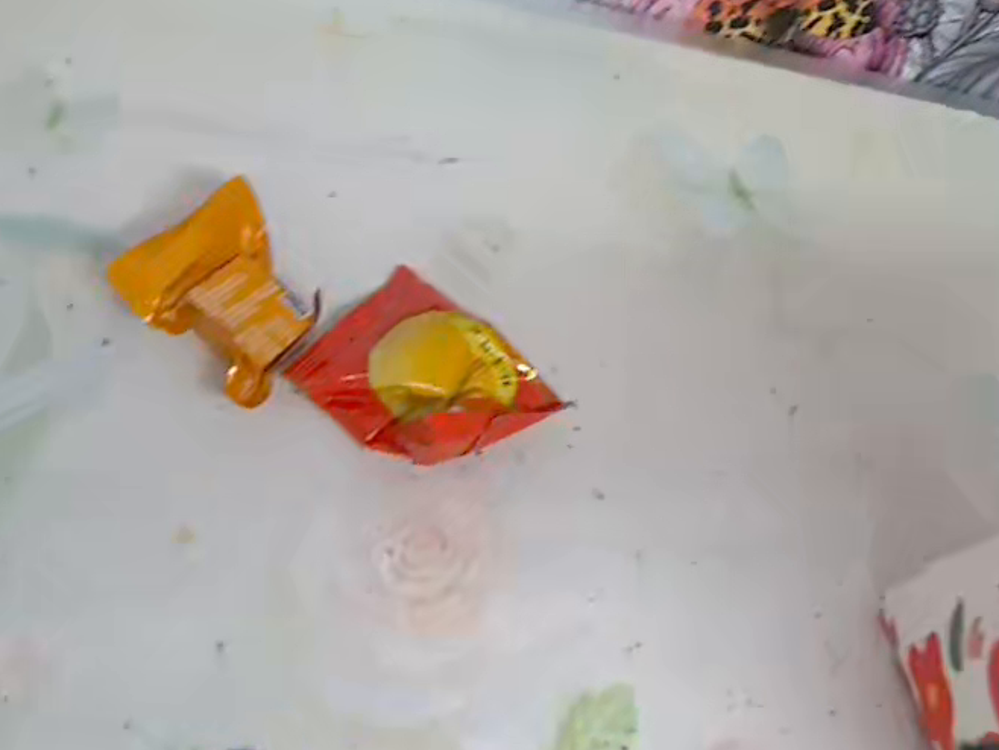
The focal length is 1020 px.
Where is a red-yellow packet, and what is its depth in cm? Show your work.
Pixel: (416, 374)
Edge pixels: (349, 313), (487, 445)
Size in the image = √((487 − 349)² + (445 − 313)²) = 191 px
Physical size ≈ 8.0 cm
Depth = focal length × physical size / size in the image = 1020 × 8.0 / 191 = 42.7 cm
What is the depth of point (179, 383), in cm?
38.9
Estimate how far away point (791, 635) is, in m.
0.454
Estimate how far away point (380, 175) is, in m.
0.499
